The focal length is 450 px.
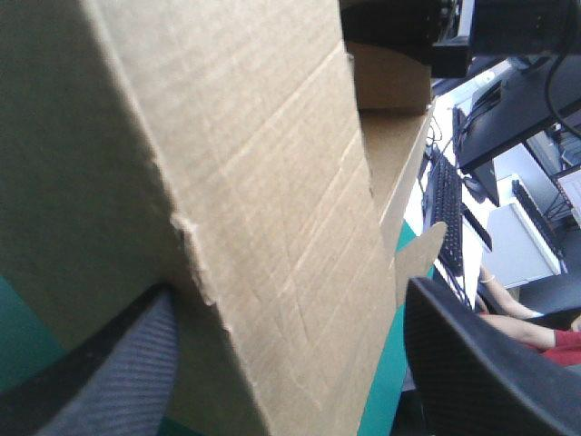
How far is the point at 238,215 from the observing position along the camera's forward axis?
119 millimetres

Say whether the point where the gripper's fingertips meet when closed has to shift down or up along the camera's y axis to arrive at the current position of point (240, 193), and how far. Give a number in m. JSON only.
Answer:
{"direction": "up", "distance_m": 0.032}

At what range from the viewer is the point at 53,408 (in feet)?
0.215

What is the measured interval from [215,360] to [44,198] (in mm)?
64

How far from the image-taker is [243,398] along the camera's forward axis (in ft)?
0.445

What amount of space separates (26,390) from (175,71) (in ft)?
0.212

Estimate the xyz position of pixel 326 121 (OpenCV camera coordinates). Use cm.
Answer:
(1.4, -2.6, 15.7)

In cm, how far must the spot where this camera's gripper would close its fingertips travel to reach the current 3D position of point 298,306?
3.2

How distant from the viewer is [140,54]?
3.47 inches

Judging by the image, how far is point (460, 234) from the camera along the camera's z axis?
0.889 metres

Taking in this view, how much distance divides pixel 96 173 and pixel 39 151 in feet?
0.055

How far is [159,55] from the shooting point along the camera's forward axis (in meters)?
0.092

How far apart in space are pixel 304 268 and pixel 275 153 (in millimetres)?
44

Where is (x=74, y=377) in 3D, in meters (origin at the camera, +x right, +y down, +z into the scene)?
(-0.035, 0.030, 0.075)

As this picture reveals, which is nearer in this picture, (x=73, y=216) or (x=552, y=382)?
(x=552, y=382)

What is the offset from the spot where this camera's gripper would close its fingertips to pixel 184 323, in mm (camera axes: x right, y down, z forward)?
(-30, 4, 4)

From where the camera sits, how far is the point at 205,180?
0.107m

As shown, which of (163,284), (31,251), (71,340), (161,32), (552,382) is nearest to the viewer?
(552,382)

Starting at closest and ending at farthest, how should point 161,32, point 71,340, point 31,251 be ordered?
point 161,32 < point 31,251 < point 71,340

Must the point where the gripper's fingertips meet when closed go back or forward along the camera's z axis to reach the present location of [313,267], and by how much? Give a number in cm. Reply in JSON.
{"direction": "forward", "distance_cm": 3.9}

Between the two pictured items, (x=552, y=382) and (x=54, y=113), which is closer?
(x=552, y=382)

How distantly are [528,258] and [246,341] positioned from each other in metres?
2.172

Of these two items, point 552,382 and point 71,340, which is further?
point 71,340

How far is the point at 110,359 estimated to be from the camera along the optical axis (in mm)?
81

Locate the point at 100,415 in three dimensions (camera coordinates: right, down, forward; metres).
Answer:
(-0.030, 0.036, 0.074)

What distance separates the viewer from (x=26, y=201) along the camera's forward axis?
0.124 m
